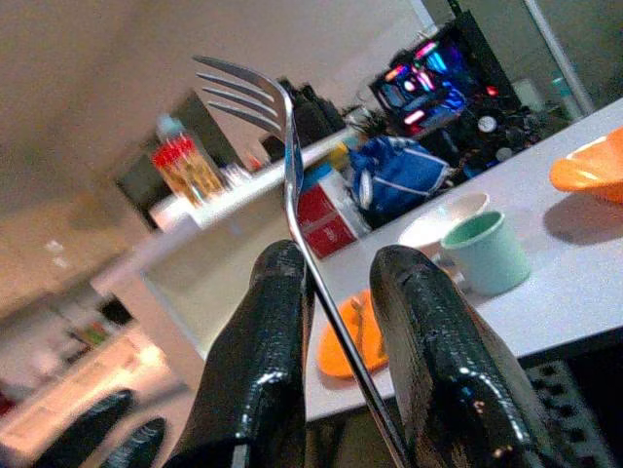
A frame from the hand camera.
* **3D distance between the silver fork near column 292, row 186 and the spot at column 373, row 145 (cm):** 110
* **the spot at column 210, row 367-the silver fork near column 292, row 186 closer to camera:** spot at column 210, row 367
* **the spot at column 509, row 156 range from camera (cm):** 117
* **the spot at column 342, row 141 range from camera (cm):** 127
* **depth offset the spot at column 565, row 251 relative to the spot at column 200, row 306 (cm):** -37
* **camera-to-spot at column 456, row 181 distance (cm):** 113
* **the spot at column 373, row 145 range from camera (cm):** 117
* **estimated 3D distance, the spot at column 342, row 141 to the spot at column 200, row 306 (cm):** 71
